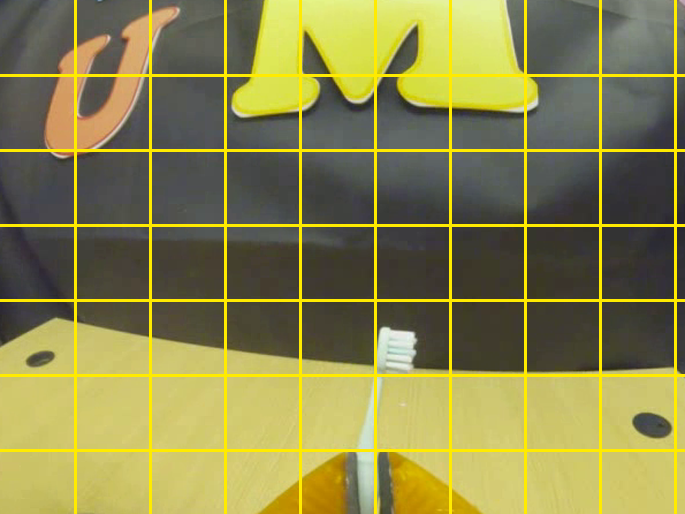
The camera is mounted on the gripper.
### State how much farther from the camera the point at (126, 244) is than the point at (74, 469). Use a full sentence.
The depth gap between the point at (74, 469) and the farther point at (126, 244) is 25.2cm.

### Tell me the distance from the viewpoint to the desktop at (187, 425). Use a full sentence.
Judging by eye, the desktop at (187, 425) is 32.6cm from the camera.

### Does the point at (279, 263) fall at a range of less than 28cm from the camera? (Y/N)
N

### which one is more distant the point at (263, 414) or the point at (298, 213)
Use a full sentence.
Given the point at (263, 414) and the point at (298, 213), the farther one from the lens is the point at (298, 213).

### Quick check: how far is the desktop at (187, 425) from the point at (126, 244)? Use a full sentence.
Going straight from the desktop at (187, 425) to the point at (126, 244) covers 30.7cm.

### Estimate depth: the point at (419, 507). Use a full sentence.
Measured from the camera, the point at (419, 507) is 8.6cm away.

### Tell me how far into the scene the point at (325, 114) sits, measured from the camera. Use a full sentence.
From the lens, the point at (325, 114) is about 41.7cm away.

